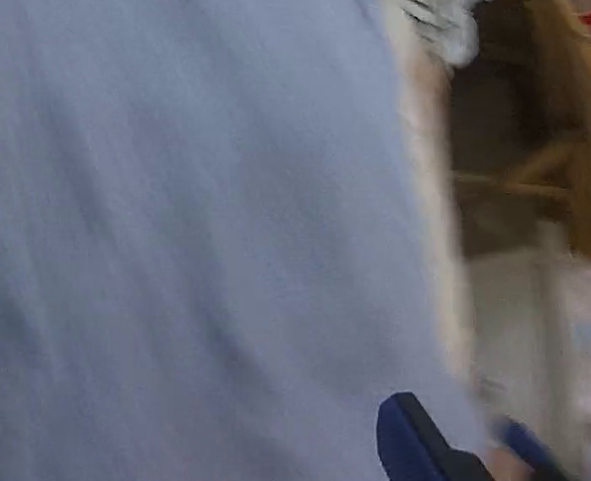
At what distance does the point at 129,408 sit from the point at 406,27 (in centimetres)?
51.0

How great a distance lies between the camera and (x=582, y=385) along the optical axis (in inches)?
29.01

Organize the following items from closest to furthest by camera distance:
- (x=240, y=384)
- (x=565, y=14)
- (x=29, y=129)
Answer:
(x=29, y=129) → (x=240, y=384) → (x=565, y=14)

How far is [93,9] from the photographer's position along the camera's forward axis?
14.9 cm

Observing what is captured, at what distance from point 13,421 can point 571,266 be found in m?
0.86

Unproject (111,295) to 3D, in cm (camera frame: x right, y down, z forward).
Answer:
(-5.0, 1.5, 13.4)

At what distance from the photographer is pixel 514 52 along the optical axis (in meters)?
1.18

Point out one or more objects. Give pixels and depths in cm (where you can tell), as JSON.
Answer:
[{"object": "blue towel", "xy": [148, 190]}, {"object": "wooden shelf", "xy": [554, 63], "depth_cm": 73.5}]

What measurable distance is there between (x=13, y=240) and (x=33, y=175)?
0.062 feet

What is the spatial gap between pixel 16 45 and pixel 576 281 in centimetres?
86.5

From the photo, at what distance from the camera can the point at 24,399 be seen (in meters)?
0.10

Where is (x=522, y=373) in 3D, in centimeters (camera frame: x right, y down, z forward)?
(36.7, 20.5, 75.5)

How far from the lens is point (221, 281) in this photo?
0.17m

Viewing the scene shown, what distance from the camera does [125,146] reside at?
15.0 centimetres

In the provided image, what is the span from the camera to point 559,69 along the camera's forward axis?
721 mm

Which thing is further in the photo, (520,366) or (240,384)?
(520,366)

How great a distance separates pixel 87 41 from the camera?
5.69 inches
